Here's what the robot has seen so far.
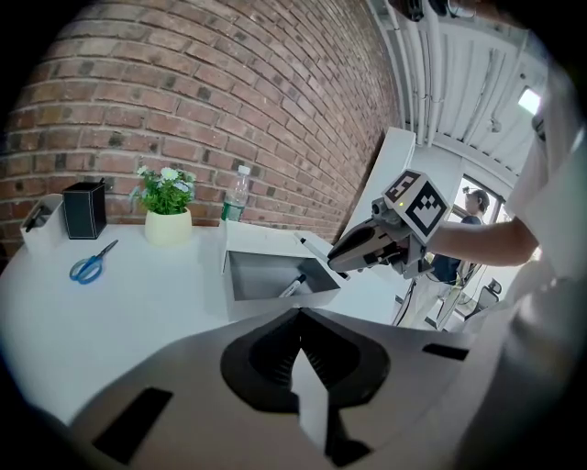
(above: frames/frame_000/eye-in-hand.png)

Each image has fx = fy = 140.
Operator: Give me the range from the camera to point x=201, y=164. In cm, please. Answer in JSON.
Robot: {"result_cm": 34.7}
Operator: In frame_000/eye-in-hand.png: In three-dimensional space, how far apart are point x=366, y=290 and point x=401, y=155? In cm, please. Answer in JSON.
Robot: {"result_cm": 124.4}
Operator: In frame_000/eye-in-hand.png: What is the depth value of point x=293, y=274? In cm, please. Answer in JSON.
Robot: {"result_cm": 37.3}
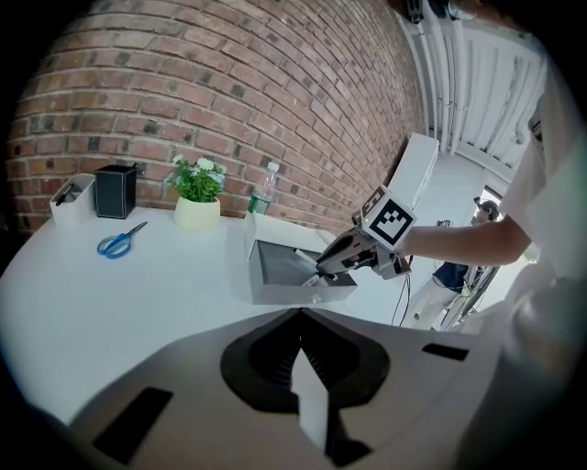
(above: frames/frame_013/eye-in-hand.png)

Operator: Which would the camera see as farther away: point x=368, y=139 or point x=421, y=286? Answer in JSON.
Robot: {"result": "point x=421, y=286"}
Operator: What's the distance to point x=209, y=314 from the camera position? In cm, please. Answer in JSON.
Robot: {"result_cm": 17.0}
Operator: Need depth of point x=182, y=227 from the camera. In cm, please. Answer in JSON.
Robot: {"result_cm": 29.7}
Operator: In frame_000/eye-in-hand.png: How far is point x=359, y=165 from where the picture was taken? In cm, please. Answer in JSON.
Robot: {"result_cm": 103.7}
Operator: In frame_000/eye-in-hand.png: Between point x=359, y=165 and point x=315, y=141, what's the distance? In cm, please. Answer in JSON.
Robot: {"result_cm": 62.5}
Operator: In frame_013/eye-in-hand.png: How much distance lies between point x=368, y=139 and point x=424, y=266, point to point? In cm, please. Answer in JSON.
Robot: {"result_cm": 127.1}
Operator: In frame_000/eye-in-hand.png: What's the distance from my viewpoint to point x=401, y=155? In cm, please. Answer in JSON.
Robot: {"result_cm": 94.9}
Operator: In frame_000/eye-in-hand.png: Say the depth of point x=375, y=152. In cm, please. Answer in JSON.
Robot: {"result_cm": 115.6}
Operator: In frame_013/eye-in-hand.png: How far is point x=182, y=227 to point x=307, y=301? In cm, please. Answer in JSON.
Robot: {"result_cm": 35.3}
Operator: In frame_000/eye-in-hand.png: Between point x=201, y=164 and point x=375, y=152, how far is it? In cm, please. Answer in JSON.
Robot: {"result_cm": 149.2}
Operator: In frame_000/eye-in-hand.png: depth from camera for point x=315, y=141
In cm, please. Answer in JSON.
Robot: {"result_cm": 60.7}
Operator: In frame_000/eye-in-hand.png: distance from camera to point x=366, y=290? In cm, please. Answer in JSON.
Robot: {"result_cm": 45.2}
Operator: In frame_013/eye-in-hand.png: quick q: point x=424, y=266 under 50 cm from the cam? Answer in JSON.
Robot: {"result": false}
